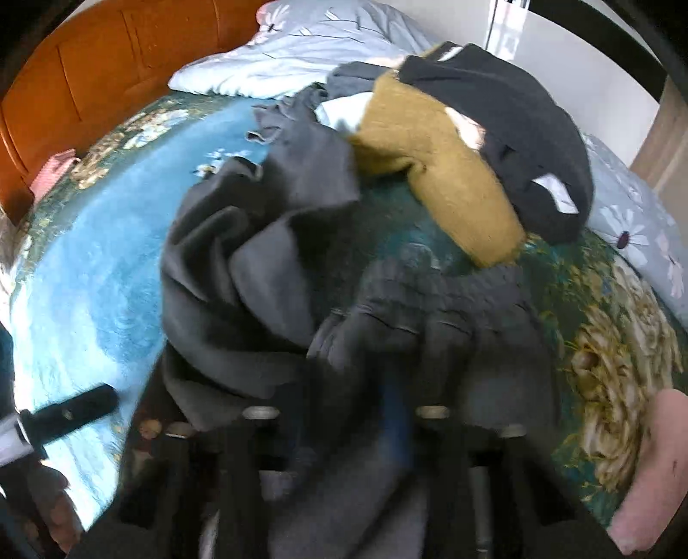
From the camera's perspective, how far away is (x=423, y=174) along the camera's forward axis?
11.33 inches

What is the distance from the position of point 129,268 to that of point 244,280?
21.2cm

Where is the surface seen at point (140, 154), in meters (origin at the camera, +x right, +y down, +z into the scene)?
(-0.453, -0.316, 0.390)

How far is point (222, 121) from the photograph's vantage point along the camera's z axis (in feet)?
1.401

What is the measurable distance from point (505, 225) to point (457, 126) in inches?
5.37

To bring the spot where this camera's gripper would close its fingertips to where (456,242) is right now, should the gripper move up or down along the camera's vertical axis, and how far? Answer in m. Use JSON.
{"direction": "up", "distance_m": 0.094}

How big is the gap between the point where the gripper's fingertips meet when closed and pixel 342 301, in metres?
0.103

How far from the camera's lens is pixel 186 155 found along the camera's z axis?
36.5 centimetres

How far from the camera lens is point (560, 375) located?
0.616 ft

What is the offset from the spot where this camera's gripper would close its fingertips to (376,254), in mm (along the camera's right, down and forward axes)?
(31, -77, 124)

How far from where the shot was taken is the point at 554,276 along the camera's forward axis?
247 mm

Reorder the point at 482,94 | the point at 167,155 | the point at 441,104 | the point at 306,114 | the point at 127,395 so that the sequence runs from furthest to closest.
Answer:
the point at 167,155 → the point at 306,114 → the point at 441,104 → the point at 482,94 → the point at 127,395

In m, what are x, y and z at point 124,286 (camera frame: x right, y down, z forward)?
(-0.255, -0.012, 0.229)

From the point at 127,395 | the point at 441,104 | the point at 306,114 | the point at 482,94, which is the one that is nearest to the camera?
the point at 127,395

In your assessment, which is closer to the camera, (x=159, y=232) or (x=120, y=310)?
(x=120, y=310)

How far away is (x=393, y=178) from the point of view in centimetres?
31.5

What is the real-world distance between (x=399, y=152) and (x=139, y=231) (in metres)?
0.351

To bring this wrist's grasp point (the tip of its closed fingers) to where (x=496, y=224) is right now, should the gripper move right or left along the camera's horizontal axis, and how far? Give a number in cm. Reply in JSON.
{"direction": "right", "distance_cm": 16.3}

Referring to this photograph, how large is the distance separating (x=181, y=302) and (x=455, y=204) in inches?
10.67

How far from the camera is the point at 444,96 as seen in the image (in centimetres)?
24.2

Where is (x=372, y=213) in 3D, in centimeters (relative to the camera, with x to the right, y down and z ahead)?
(3.1, -9.2, 28.2)

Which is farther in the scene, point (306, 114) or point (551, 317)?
point (306, 114)

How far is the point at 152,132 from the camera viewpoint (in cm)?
44.5

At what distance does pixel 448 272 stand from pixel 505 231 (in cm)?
9.0

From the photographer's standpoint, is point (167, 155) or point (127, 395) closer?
point (127, 395)

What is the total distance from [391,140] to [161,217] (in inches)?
12.30

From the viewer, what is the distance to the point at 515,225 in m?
0.250
